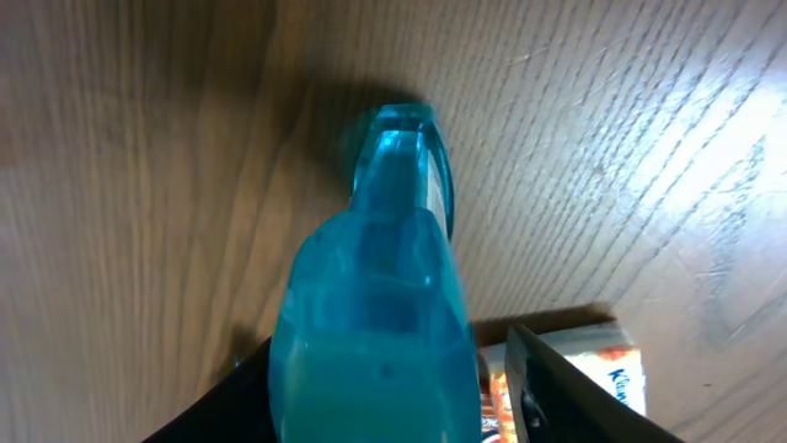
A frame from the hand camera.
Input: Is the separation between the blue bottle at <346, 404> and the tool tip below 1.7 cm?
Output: no
